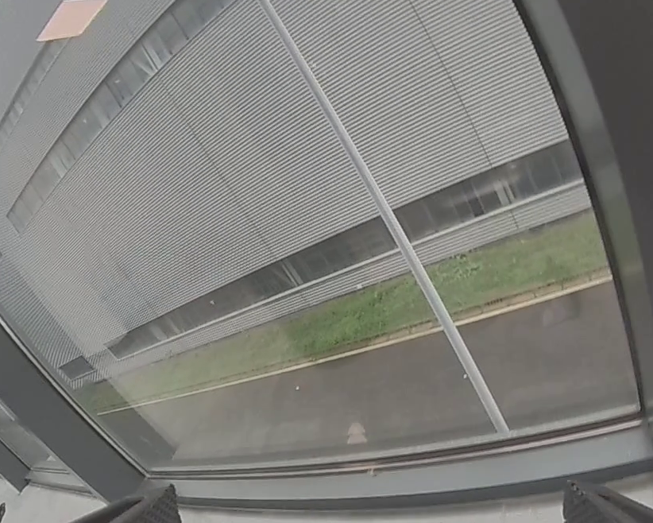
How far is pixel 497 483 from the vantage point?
1.849ft

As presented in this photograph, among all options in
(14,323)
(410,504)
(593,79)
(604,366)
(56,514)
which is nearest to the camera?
(593,79)

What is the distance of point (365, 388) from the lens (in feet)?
2.165

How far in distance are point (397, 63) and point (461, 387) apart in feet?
1.513

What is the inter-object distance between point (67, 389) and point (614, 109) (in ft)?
4.407

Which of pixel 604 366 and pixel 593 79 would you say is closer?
pixel 593 79

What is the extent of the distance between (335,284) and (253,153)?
8.16 inches

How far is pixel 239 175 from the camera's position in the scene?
53.6 cm

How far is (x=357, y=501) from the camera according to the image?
2.328ft

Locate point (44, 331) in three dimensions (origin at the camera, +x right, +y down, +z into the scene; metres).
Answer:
(-0.729, 0.169, 0.944)

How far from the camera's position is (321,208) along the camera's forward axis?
0.518m

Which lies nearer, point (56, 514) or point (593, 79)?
point (593, 79)

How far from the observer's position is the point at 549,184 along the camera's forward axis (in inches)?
15.77

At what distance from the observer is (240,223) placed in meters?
0.574

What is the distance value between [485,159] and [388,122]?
11.3 cm

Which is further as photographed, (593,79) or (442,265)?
(442,265)

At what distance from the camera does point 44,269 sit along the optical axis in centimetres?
80.9

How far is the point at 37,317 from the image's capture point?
3.027 feet

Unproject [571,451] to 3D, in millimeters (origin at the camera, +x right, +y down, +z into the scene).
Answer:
(375, 291, 528)

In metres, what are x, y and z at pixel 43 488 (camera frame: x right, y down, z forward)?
(-1.509, 1.151, 1.742)

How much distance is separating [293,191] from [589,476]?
60.6 centimetres

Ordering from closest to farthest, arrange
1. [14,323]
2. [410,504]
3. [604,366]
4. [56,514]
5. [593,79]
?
[593,79] < [604,366] < [410,504] < [14,323] < [56,514]

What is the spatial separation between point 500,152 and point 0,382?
1278 millimetres
